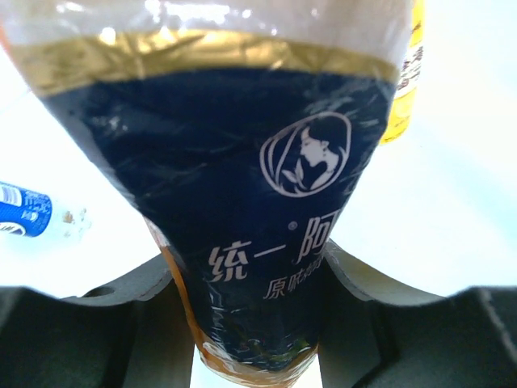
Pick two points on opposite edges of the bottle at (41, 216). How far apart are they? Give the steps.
Actual size: about 5.1 cm
Endpoints: (37, 237), (47, 196)
Apparent size = sqrt((47 - 37)^2 + (237 - 196)^2) = 42 px
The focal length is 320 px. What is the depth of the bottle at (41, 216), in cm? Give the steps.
Depth = focal length * actual size / apparent size = 320 * 5.1 / 42 = 38.9 cm
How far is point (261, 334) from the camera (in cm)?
9.5
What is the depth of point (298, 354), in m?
0.108
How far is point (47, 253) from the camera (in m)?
0.458
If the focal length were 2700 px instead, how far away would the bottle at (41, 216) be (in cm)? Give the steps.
Depth = focal length * actual size / apparent size = 2700 * 5.1 / 42 = 327.9 cm
